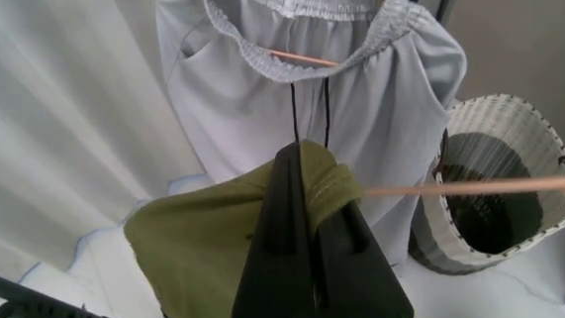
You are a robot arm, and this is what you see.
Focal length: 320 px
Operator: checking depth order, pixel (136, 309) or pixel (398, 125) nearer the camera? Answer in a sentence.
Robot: Of pixel (398, 125) and pixel (136, 309), the one nearer the lens is pixel (398, 125).
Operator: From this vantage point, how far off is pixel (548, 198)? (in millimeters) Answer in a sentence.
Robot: Pixel (548, 198) is at a depth of 846 mm.
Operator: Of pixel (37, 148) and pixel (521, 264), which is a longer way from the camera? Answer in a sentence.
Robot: Looking at pixel (37, 148) and pixel (521, 264), the one further back is pixel (521, 264).
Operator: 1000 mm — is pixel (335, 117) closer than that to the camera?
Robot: Yes.
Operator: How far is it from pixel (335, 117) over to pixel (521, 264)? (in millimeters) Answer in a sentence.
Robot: The Euclidean distance from pixel (335, 117) to pixel (521, 264) measures 1064 mm.
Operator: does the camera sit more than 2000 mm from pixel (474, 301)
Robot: No.
